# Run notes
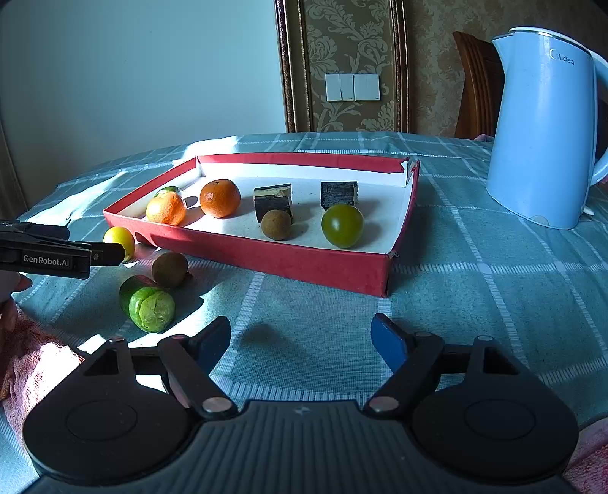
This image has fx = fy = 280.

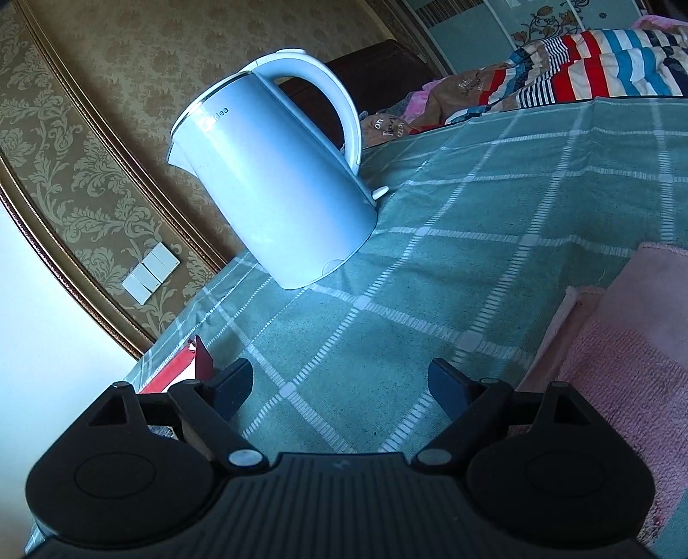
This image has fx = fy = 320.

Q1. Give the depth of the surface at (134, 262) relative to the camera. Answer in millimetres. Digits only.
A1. 779

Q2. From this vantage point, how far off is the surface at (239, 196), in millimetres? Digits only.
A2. 308

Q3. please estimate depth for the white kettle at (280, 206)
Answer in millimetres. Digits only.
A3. 309

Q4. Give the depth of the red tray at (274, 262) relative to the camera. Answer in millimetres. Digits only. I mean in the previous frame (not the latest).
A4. 198

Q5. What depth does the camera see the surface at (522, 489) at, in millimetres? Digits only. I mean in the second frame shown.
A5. 42

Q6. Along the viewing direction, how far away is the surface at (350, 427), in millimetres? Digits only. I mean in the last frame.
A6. 175

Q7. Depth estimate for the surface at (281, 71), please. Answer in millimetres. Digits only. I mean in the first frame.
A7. 711

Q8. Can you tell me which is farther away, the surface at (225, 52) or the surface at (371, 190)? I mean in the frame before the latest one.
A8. surface at (225, 52)

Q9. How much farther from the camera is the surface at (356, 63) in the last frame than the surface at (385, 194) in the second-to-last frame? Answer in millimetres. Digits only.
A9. 1155

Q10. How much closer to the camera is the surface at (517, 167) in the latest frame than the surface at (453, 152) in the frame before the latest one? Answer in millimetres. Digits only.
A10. 195

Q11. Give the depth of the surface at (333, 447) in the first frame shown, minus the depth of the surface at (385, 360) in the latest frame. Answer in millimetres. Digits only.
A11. -156

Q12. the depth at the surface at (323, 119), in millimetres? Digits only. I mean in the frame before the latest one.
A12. 814

